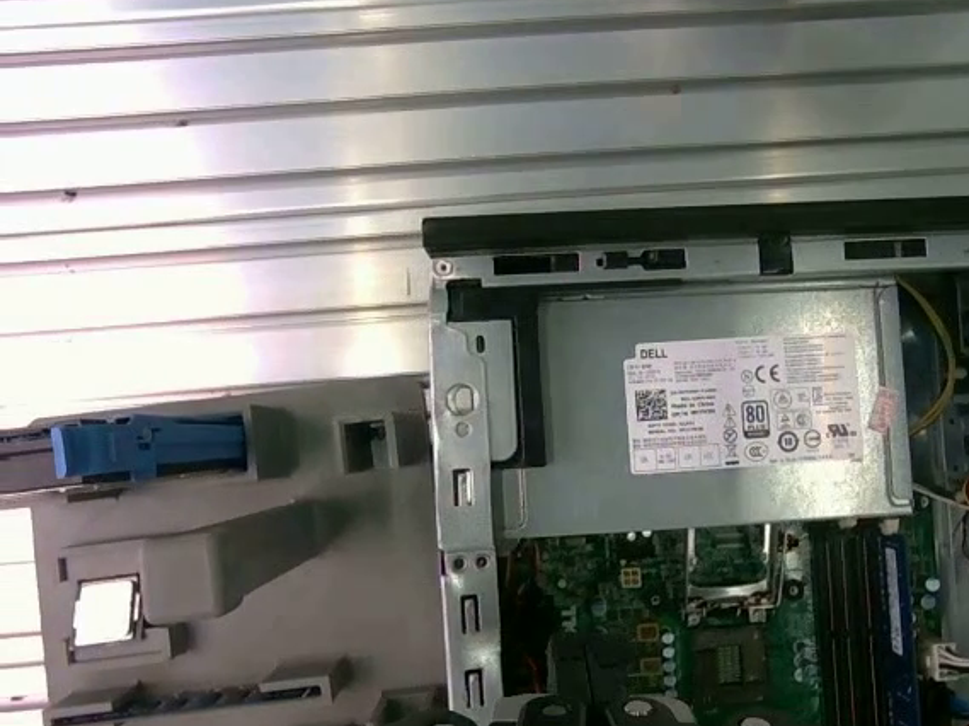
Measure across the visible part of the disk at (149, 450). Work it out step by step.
True size: about 2.4 cm
Edge pixels: (146, 415), (152, 480)
Size in pixels = sqrt((152 - 146)^2 + (480 - 415)^2) = 65 px
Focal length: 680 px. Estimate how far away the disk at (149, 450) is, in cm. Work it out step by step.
Depth = focal length * true size / size in pixels = 680 * 2.4 / 65 = 25.1 cm
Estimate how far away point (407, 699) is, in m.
0.36
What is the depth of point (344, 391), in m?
0.37
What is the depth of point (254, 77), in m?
0.39
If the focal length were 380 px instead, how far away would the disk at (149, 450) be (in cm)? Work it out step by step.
Depth = focal length * true size / size in pixels = 380 * 2.4 / 65 = 14.0 cm
